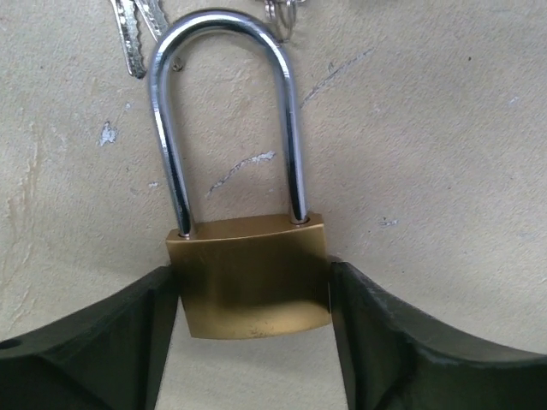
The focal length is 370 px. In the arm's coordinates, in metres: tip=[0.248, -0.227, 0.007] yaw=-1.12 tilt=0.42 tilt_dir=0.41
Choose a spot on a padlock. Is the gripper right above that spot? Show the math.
Padlock: pixel (252, 278)
Going straight down, the gripper lands at: (255, 271)
Error right in the picture ≈ 0.000 m
Error up in the picture ≈ 0.004 m
Picture right, in the arm's axes = (cos(yaw), sin(yaw)) = (cos(-1.12), sin(-1.12)) = (0.436, -0.900)
Picture up, in the arm's axes = (-sin(yaw), cos(yaw)) = (0.900, 0.436)
Move = error right × picture right + error up × picture up = 0.000 × (0.436, -0.900) + 0.004 × (0.900, 0.436) = (0.004, 0.002) m
Target = tip + move = (0.248, -0.227) + (0.004, 0.002) = (0.252, -0.225) m
Distance to move = √(0.004² + 0.002²) = 0.004 m
Lined up (within 0.02 m)? 0.004 < 0.02, so yes
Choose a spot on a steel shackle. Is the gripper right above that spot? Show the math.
Steel shackle: pixel (227, 21)
Going straight down, the gripper lands at: (255, 271)
Error right in the picture ≈ -0.007 m
Error up in the picture ≈ 0.090 m
Picture right, in the arm's axes = (cos(yaw), sin(yaw)) = (cos(-1.12), sin(-1.12)) = (0.436, -0.900)
Picture up, in the arm's axes = (-sin(yaw), cos(yaw)) = (0.900, 0.436)
Move = error right × picture right + error up × picture up = -0.007 × (0.436, -0.900) + 0.090 × (0.900, 0.436) = (0.078, 0.046) m
Target = tip + move = (0.248, -0.227) + (0.078, 0.046) = (0.326, -0.181) m
Distance to move = √(0.078² + 0.046²) = 0.091 m
Lined up (within 0.02 m)? 0.091 ≥ 0.02, so no
